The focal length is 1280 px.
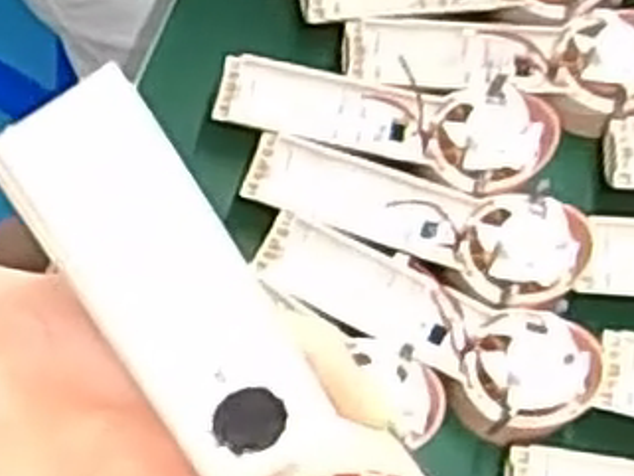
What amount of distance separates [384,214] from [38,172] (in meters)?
0.393

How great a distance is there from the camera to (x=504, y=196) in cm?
69.0

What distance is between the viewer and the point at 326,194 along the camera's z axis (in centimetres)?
69.1

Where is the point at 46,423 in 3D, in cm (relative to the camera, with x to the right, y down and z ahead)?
(-7.5, 5.2, 34.8)

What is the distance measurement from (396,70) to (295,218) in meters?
0.113

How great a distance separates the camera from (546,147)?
70.1 cm

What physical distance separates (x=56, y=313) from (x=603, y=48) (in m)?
0.468

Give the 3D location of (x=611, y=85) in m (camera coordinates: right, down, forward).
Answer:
(0.157, -0.083, 0.736)

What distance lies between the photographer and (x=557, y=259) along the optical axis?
67.2cm

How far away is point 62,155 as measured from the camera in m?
0.310

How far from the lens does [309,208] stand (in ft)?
2.251

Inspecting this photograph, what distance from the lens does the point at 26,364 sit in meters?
0.344

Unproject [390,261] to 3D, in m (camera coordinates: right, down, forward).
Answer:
(0.036, 0.012, 0.677)

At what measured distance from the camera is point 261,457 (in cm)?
34.3

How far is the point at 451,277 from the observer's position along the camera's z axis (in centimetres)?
68.6

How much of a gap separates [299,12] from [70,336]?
0.438 m
